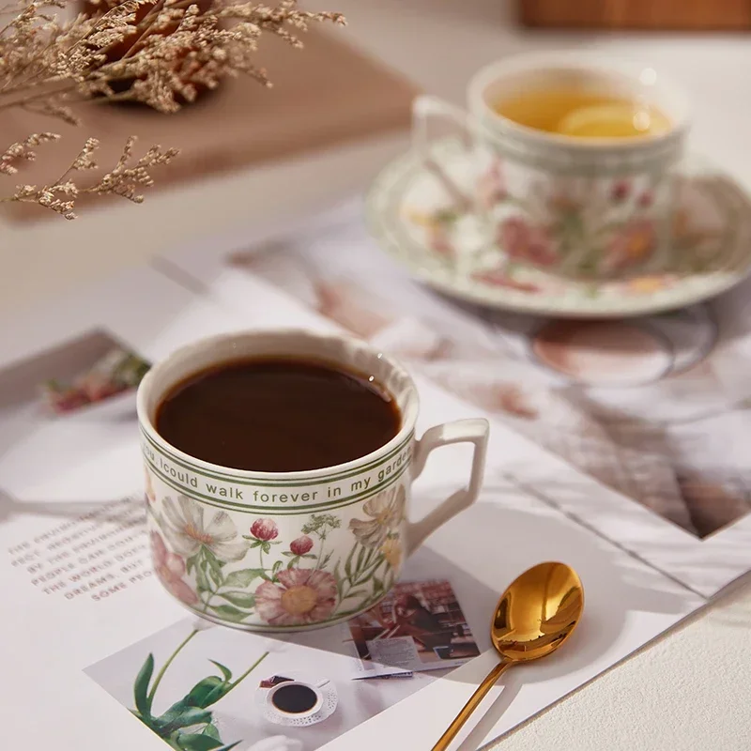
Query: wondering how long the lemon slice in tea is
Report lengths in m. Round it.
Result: 0.05 m
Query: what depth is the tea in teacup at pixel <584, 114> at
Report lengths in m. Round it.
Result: 0.72 m
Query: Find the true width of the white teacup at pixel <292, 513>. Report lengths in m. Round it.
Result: 0.09 m
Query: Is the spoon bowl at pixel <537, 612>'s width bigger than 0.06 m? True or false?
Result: False
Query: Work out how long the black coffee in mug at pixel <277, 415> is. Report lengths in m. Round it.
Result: 0.08 m
